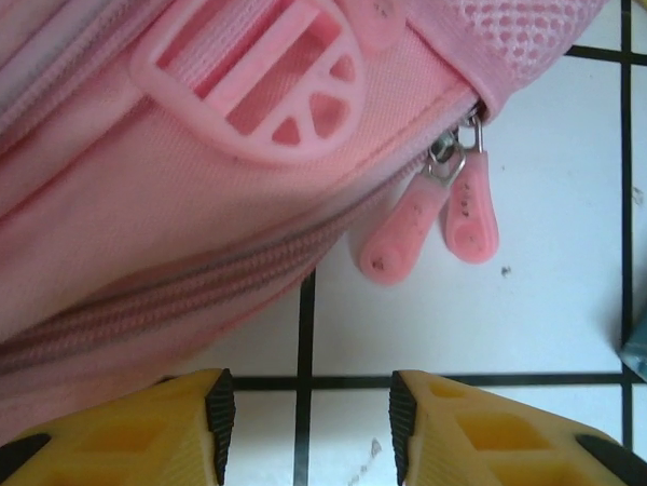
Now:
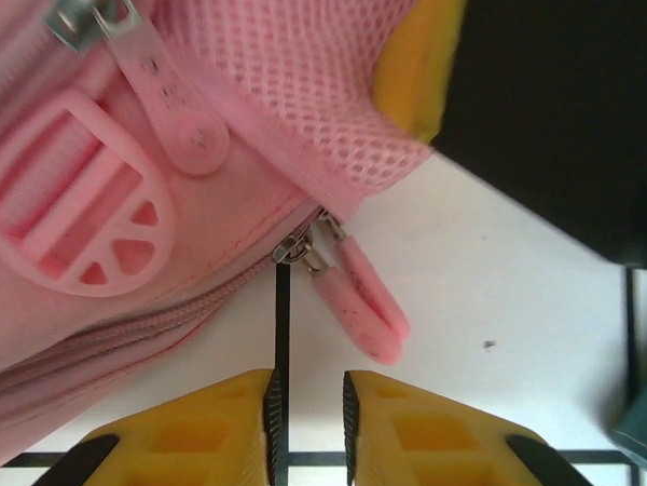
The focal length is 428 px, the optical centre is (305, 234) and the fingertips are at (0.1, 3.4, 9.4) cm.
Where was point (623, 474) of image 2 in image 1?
[620, 395]
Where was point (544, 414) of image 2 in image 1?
[558, 337]
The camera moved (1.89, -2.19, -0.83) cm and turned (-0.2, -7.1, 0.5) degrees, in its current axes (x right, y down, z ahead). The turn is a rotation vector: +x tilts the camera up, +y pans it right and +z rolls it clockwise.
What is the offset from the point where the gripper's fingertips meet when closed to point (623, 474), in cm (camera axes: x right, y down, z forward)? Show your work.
Match in image 1: (620, 395)
Lens distortion: small
Without the rotation = (620, 395) rotated by (0.2, 7.1, -0.5) degrees = (712, 408)
Disparity in x = 712 - 623 = 89 px
Pixels from centre = 712 - 305 = 407 px
Depth = (focal length * move right - pixels from centre * move ahead) / disparity = (428 * 1.89 - 407 * (-0.83)) / 89 = (808.92 - (-337.81)) / 89 = 1146.73 / 89 = 12.9 cm
Right of the camera = (x - centre x) * depth / focal length = (623 - 305) * 12.9 / 428 = 9.6 cm
Down from the camera = (y - centre y) * depth / focal length = (474 - 234) * 12.9 / 428 = 7.2 cm
Offset = (right, down, depth) - fingertips = (9.6, 7.2, 12.9) - (0.1, 3.4, 9.4) = (9.5, 3.8, 3.5) cm
Would closing now pinch that exact spot? no
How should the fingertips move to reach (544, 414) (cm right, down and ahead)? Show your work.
Match in image 1: (558, 337)
Lens distortion: small
Without the rotation = (558, 337) rotated by (0.2, 7.1, -0.5) degrees = (636, 342)
Disparity in x = 636 - 544 = 92 px
Pixels from centre = 636 - 305 = 331 px
Depth = (focal length * move right - pixels from centre * move ahead) / disparity = (428 * 1.89 - 331 * (-0.83)) / 92 = (808.92 - (-274.73)) / 92 = 1083.65 / 92 = 11.8 cm
Right of the camera = (x - centre x) * depth / focal length = (544 - 305) * 11.8 / 428 = 6.6 cm
Down from the camera = (y - centre y) * depth / focal length = (414 - 234) * 11.8 / 428 = 5.0 cm
Offset = (right, down, depth) - fingertips = (6.6, 5.0, 11.8) - (0.1, 3.4, 9.4) = (6.5, 1.6, 2.4) cm
Would closing now pinch that exact spot? no
